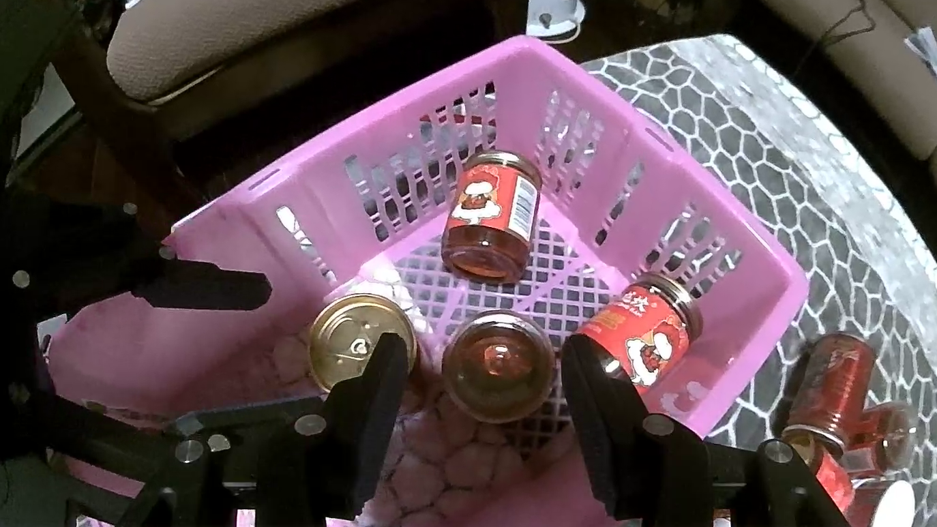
From the lens, the gold-topped can is about 171 mm away.
Between the table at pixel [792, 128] and the jar, the one closer to the camera is the jar.
The depth of the pink slatted basket is 147 mm.
The span of the jar from edge to edge is 48 mm.
In the real scene, the jar at pixel [499, 367] and the pink slatted basket at pixel [785, 278] are separated by 130 mm, point to point.
